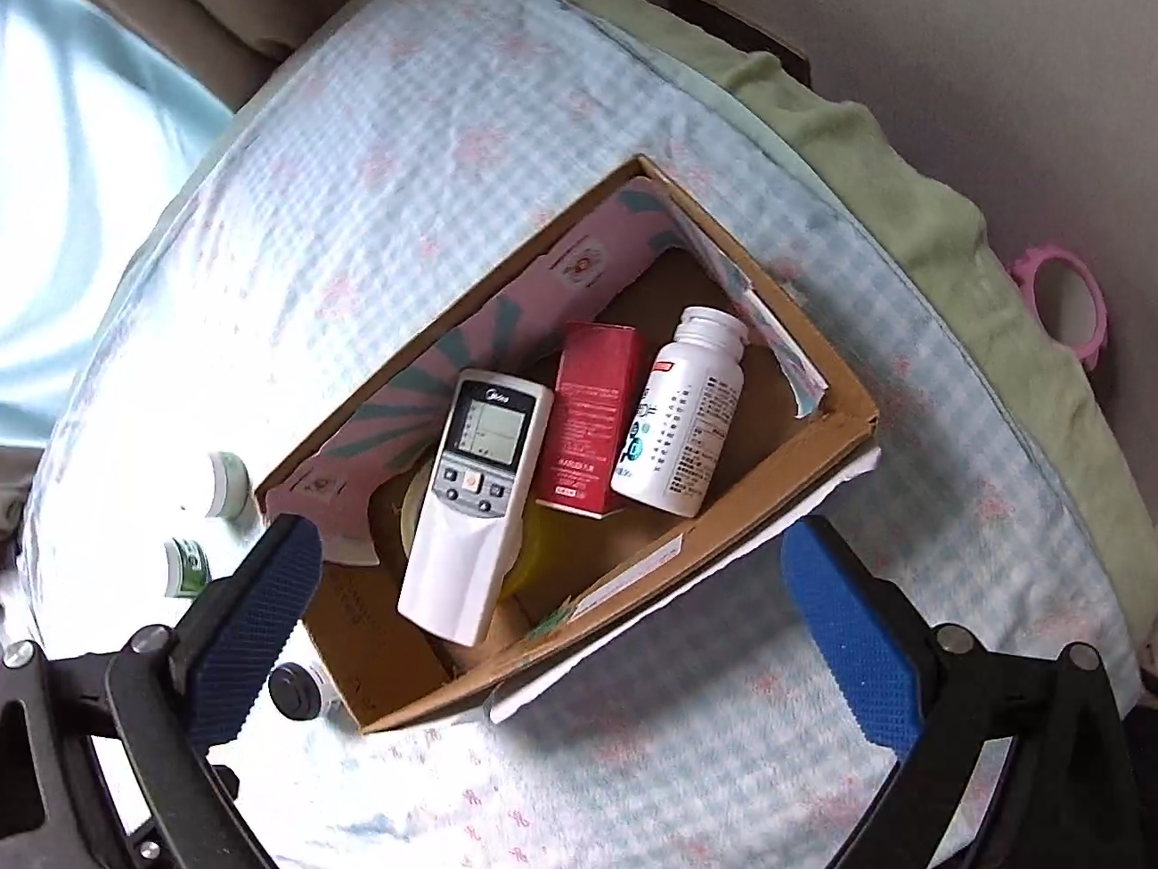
Is the measured width of the white pill bottle above 2 cm? (Y/N)
Answer: Y.
Which 3D move takes the small cardboard box @ (806, 414) to the white pill bottle @ (672, 446), stated as camera left/right, up/down and forward/back distances?
Answer: 7.4 cm left / 1.5 cm down / 0.2 cm forward.
